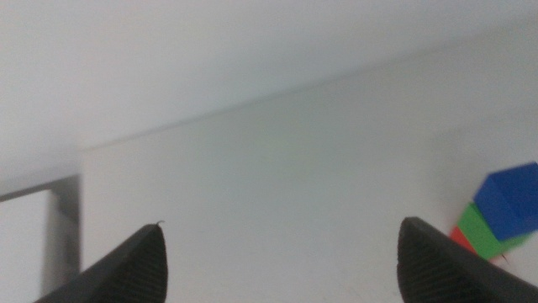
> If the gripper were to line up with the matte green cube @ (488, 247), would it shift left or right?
Right.
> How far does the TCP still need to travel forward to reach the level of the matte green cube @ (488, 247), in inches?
9.5 inches.
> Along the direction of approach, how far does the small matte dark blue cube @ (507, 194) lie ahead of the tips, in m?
0.216 meters.
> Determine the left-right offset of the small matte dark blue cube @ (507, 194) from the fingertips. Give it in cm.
21.7 centimeters right.
